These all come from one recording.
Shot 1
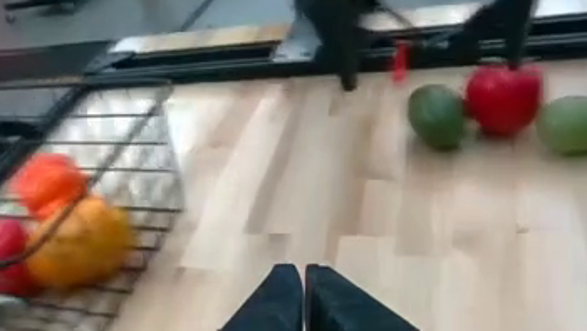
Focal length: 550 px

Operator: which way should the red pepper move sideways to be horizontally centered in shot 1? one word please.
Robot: Left
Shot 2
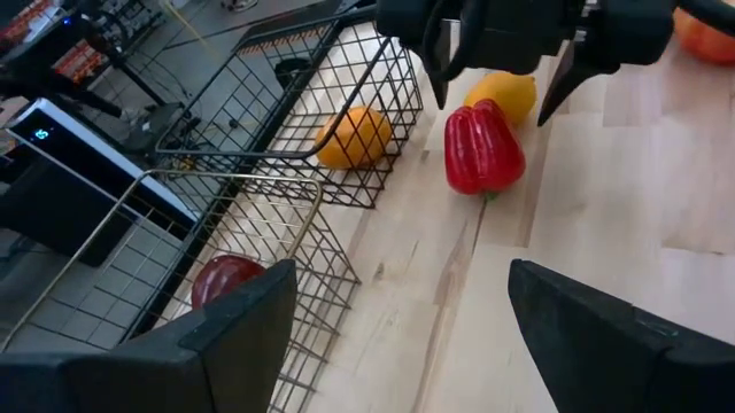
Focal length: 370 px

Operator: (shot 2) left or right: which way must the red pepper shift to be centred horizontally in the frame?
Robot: Left
